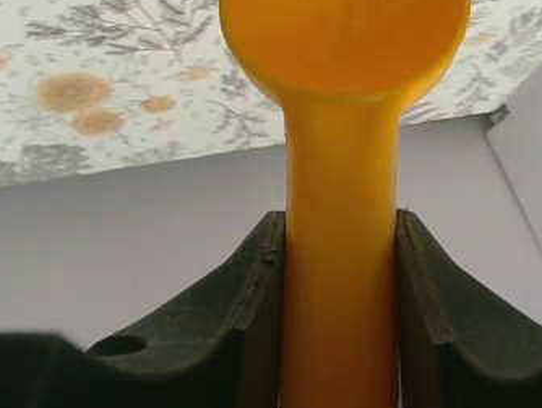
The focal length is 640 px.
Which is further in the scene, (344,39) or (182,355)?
(344,39)

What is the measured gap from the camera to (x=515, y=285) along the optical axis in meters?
0.572

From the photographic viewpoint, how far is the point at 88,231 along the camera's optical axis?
501 millimetres

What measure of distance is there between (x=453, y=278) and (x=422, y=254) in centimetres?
1.2

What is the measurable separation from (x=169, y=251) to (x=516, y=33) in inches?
12.15

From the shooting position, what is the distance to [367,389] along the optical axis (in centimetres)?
11.4

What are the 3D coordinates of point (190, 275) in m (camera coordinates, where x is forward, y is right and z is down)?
(0.508, -0.060, 0.054)

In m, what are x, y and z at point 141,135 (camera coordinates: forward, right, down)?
(0.442, -0.086, -0.047)

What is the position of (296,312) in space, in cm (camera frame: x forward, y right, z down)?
(11.8, 0.5, 1.9)

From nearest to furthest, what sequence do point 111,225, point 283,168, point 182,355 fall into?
1. point 182,355
2. point 111,225
3. point 283,168

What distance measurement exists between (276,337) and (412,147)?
512mm

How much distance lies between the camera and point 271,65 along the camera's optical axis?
112 mm

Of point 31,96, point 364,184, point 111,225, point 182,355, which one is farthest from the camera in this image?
point 111,225

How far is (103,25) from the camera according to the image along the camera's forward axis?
0.320 m

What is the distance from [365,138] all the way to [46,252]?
16.47 inches

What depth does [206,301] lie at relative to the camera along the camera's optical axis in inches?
3.72

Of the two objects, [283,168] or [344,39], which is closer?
[344,39]

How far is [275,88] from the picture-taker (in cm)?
11.4

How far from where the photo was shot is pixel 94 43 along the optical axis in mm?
332

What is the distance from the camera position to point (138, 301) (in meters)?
0.493

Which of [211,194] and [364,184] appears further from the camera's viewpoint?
[211,194]

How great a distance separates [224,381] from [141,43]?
300mm

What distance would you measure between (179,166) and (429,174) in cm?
23.1
